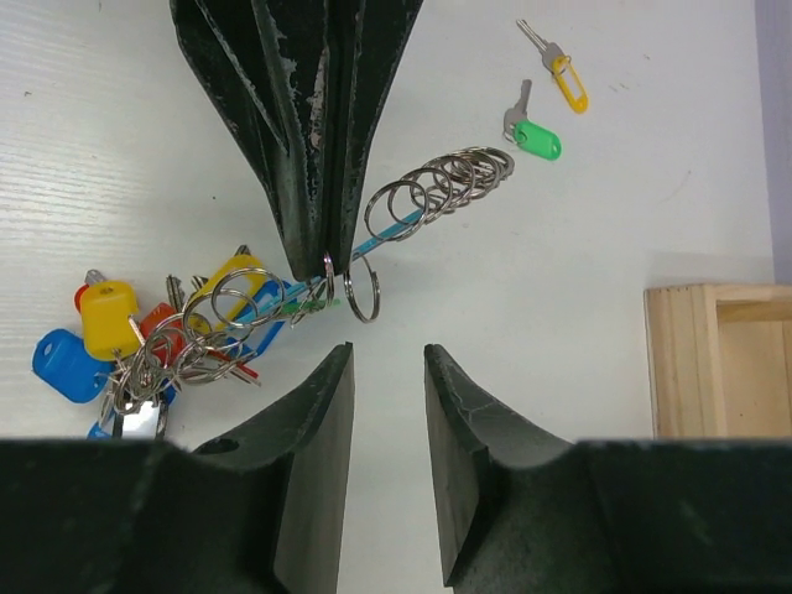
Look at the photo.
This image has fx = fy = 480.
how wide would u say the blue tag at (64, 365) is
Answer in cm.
Approximately 2.1 cm.
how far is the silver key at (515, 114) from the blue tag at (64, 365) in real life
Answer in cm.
Just about 32.5 cm.
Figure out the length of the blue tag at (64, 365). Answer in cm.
3.3 cm.
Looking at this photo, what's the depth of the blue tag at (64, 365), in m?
0.205 m or so.
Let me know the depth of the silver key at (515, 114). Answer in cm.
Roughly 36.0 cm from the viewpoint.
